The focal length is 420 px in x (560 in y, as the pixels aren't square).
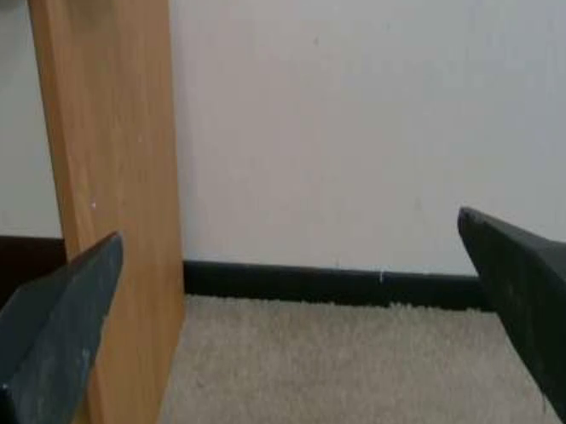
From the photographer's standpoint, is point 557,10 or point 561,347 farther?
point 557,10

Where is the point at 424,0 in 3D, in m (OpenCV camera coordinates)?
(0.208, -0.234, 0.614)

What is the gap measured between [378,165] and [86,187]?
491 mm

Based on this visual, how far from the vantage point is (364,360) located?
0.70m

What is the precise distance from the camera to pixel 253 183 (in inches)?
28.06

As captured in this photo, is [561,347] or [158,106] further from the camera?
[158,106]

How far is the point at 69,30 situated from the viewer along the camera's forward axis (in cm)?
30.0

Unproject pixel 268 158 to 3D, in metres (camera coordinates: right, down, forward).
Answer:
(-0.025, -0.067, 0.696)

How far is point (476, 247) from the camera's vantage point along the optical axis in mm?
118

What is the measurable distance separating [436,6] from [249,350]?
0.50 m

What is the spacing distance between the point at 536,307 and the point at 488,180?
687mm

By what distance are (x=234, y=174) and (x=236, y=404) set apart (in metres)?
0.28

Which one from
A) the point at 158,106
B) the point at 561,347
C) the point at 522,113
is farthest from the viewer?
the point at 522,113

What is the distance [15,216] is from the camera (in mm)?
329

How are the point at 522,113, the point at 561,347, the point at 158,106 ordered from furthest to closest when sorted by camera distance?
the point at 522,113 → the point at 158,106 → the point at 561,347

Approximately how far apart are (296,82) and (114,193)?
34.4 centimetres

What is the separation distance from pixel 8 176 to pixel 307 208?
0.49 meters

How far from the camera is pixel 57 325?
87mm

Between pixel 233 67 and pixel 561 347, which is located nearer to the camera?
pixel 561 347

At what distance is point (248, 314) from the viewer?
2.508ft

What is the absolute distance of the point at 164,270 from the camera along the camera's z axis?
1.951 ft

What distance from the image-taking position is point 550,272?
91mm

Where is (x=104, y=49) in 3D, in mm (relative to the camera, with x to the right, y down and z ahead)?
(-161, -110, 363)
